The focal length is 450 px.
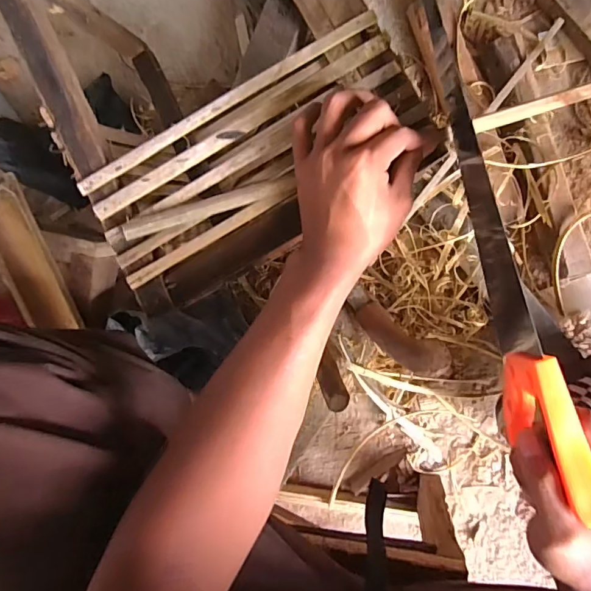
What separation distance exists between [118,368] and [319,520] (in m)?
0.460

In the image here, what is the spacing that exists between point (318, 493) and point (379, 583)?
0.308 meters

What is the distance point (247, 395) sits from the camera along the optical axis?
317 mm

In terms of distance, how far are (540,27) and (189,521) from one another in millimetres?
794

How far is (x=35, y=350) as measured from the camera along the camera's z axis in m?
0.348

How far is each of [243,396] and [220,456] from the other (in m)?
0.039

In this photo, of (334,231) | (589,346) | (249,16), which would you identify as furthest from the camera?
(249,16)

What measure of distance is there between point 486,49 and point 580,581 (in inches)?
26.54

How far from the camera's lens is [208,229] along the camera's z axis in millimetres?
396

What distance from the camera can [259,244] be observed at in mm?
421

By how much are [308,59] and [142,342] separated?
0.417 metres

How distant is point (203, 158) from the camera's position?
38.9cm

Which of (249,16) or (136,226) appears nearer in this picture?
(136,226)

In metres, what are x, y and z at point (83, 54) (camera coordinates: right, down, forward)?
(-0.372, -0.426, 0.786)

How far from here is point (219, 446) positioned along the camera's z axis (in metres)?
0.305

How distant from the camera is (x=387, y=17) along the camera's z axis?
0.691m

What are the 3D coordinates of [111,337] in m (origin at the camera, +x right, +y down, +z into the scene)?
(-0.212, 0.046, 0.546)

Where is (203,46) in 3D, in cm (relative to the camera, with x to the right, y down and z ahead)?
(-15.7, -42.6, 74.6)

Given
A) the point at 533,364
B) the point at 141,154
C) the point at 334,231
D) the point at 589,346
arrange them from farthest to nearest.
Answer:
the point at 589,346 → the point at 141,154 → the point at 334,231 → the point at 533,364

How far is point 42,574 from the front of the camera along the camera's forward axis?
0.307m

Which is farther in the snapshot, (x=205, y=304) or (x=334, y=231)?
(x=205, y=304)

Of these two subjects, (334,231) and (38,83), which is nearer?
(334,231)

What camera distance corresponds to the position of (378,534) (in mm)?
476
